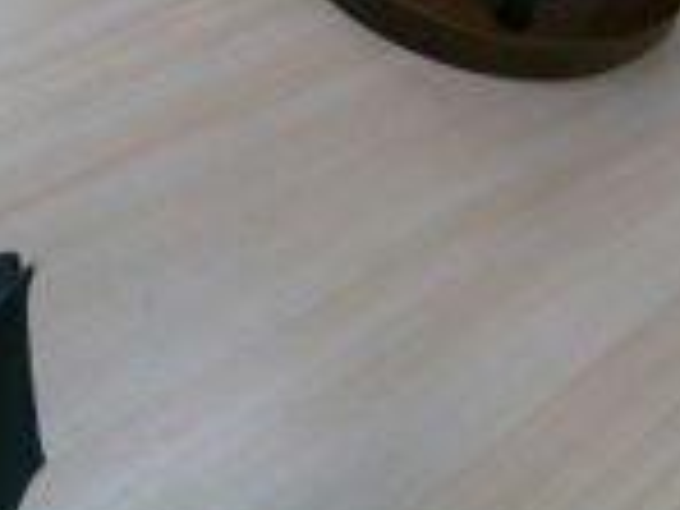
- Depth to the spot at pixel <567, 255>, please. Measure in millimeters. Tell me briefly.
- Approximately 201 mm.
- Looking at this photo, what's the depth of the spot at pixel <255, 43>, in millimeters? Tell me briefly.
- I'd say 219 mm.
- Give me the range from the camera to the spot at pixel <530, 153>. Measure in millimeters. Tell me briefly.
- I'd estimate 218 mm.
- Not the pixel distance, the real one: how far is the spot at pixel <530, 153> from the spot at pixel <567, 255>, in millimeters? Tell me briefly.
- About 28 mm apart.
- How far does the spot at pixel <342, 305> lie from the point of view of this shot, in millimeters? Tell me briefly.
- That's 180 mm.
